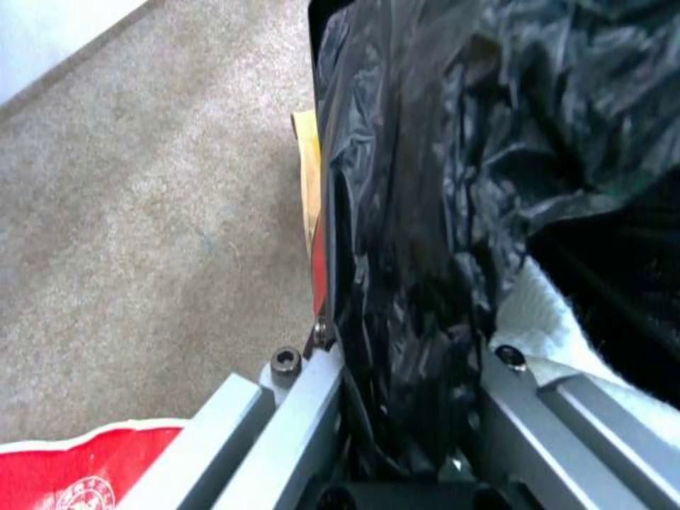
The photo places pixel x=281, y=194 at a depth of 18.1 inches.
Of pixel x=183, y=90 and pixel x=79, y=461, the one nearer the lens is pixel x=79, y=461.
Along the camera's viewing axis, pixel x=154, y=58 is 19.6 inches out.
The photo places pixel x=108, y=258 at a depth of 14.1 inches.
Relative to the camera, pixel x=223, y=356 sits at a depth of 13.9 inches.
